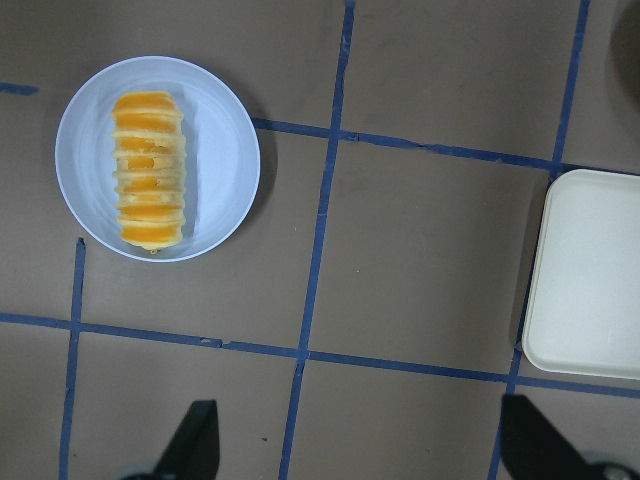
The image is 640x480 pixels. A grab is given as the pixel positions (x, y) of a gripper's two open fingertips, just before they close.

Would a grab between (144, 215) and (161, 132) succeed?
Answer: No

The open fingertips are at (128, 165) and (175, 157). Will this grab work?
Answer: No

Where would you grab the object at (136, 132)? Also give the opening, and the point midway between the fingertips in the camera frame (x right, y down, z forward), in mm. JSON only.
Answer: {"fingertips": [[110, 170], [194, 170]], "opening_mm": 84, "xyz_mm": [-169, -69, 464]}

